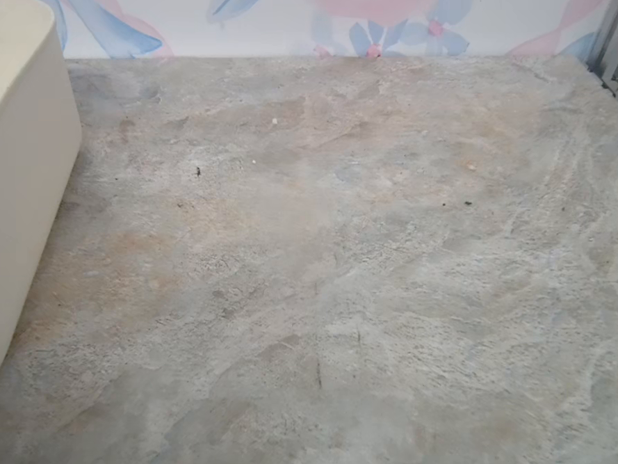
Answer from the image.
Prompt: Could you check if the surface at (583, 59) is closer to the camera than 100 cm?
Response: yes

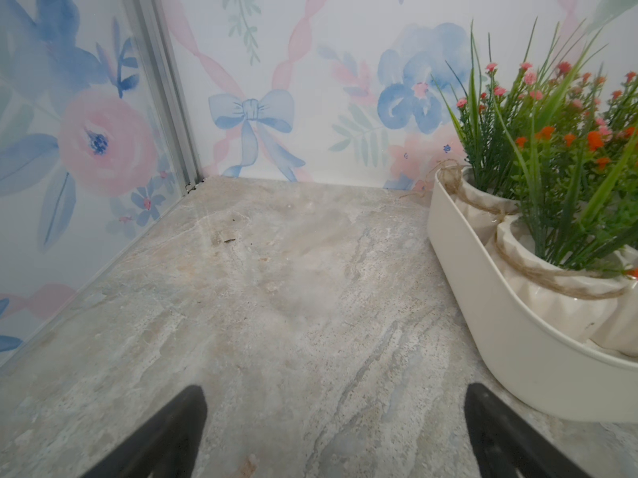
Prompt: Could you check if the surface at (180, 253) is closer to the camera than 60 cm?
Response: yes

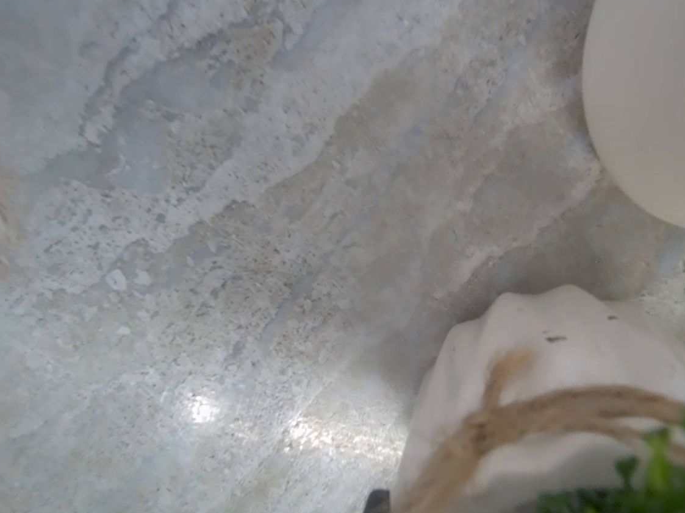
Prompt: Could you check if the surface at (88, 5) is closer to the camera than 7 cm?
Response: no

